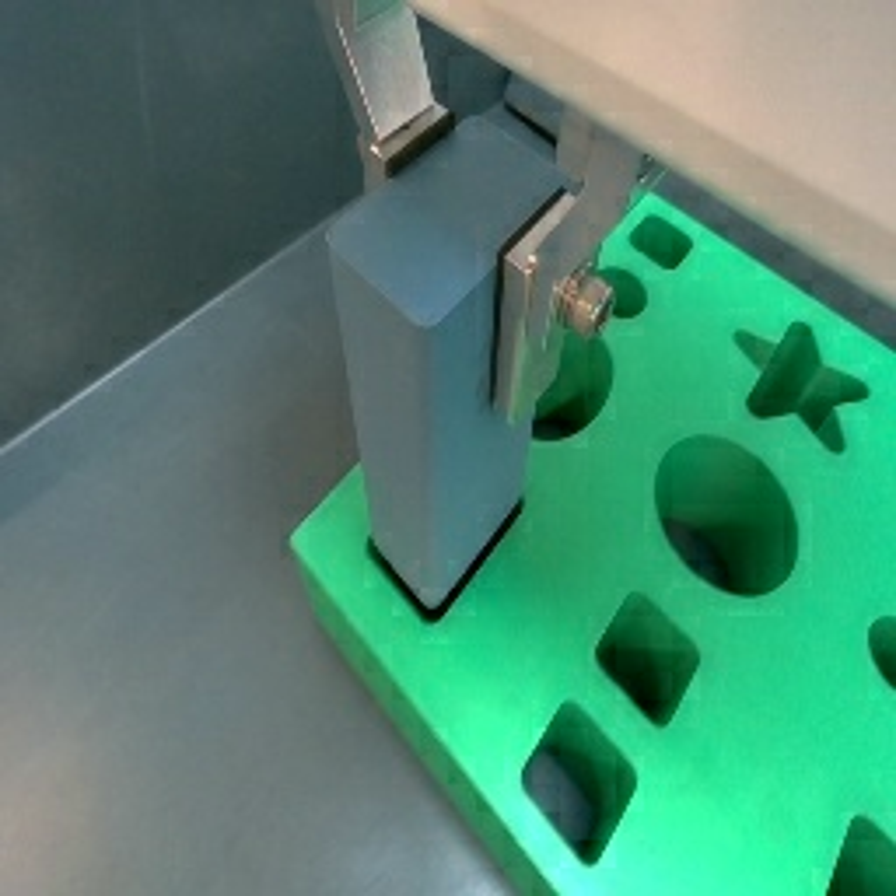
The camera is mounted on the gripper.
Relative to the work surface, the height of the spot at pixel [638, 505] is 1.9 inches.
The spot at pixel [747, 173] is 7.3 inches above the work surface.
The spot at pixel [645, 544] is 1.9 inches above the work surface.
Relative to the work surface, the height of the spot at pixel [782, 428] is 1.9 inches.
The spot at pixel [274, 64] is 3.1 inches above the work surface.
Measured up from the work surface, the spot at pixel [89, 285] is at 1.5 inches.
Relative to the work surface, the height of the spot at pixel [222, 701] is 0.0 inches.
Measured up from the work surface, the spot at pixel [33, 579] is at 0.0 inches.
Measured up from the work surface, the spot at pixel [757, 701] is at 2.0 inches.
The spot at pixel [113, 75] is 4.0 inches above the work surface.
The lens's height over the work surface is 8.8 inches.
